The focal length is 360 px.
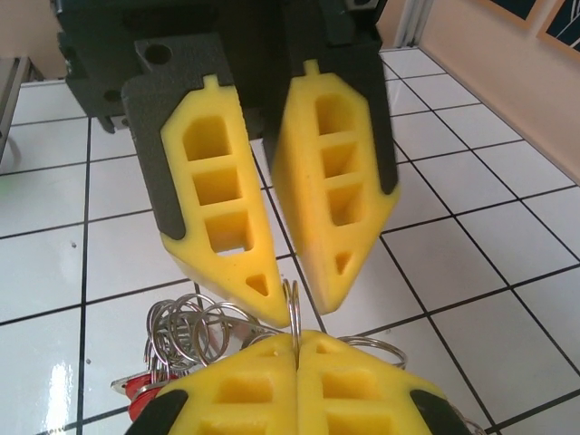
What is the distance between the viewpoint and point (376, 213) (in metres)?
0.098

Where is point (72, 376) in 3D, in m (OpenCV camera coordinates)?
(-0.172, 0.123, 0.281)

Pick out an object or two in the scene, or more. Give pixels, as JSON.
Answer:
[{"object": "keyring", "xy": [292, 304]}]

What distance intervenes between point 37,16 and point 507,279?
0.745m

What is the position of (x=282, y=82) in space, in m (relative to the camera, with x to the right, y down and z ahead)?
(-0.002, -0.039, 0.101)

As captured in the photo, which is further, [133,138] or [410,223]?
[410,223]

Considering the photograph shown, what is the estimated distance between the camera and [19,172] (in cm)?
41.8

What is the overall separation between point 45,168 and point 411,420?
495 millimetres

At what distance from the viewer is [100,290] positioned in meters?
0.329

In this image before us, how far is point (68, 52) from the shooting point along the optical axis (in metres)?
0.105

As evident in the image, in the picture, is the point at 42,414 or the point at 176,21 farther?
the point at 42,414

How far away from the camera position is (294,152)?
101 millimetres

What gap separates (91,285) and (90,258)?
0.031 meters

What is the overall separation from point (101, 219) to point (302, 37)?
35.7cm

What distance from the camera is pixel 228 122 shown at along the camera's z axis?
0.088 meters

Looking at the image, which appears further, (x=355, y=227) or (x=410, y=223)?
(x=410, y=223)

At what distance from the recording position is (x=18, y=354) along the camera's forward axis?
0.946 ft

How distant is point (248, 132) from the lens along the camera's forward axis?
0.140m
